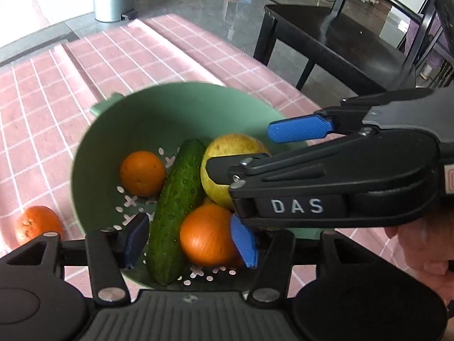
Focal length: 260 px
<question>If this picture were rotated 90 degrees counterclockwise, which of the big yellow-green fruit at pixel column 236, row 143 or the cucumber would be further left?
(1) the cucumber
(2) the big yellow-green fruit</question>
<answer>2</answer>
<question>Which way would you flick the orange at pixel column 142, row 170, right or left from the camera's view, to widen its gap to the big yellow-green fruit at pixel column 236, row 143?
(1) left
(2) right</question>
<answer>1</answer>
